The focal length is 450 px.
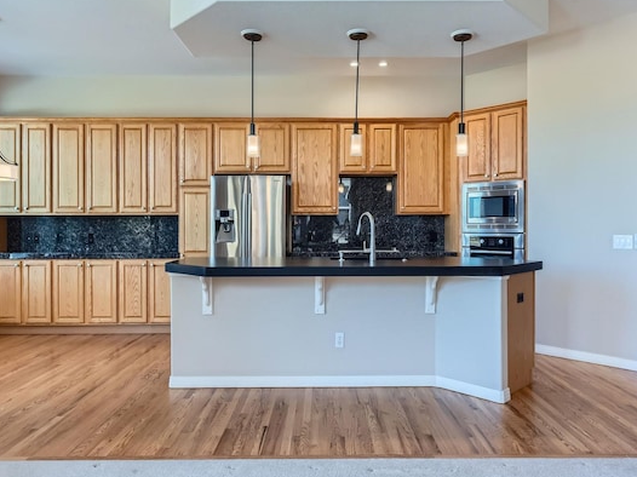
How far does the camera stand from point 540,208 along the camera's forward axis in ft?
13.7

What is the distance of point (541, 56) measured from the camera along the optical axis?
416 centimetres

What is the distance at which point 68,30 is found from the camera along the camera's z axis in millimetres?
4121

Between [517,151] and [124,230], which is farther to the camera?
[124,230]

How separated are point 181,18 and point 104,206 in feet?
9.09

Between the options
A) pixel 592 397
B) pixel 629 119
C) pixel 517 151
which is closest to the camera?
pixel 592 397

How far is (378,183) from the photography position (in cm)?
547

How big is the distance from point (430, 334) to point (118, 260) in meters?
3.52

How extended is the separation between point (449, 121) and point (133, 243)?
406 cm

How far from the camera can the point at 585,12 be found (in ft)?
11.8

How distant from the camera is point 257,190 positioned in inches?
195

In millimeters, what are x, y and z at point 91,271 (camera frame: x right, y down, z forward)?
(-2509, 368, 5045)

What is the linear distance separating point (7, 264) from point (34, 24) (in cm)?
259

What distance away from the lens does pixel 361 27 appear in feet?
10.4

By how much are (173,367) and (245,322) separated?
626 millimetres

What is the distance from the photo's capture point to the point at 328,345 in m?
3.37

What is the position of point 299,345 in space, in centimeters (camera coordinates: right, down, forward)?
(-14, 80, 338)

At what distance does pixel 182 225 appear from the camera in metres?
5.14

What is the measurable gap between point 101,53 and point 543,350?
5.28 m

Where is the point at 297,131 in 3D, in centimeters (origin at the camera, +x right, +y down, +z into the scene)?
(-24, -123, 516)

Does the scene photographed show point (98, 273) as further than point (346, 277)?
Yes

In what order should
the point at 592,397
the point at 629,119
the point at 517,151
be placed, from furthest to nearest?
1. the point at 517,151
2. the point at 629,119
3. the point at 592,397

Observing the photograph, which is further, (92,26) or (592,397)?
(92,26)
